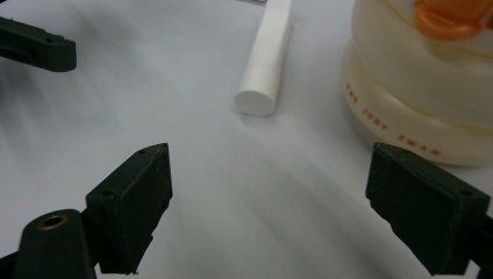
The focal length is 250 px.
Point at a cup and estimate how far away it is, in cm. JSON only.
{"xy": [419, 87], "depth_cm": 9.2}
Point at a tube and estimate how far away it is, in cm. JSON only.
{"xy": [266, 57], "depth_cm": 15.3}
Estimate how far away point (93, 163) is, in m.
0.16
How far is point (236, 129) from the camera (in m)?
0.16
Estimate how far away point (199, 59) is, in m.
0.19
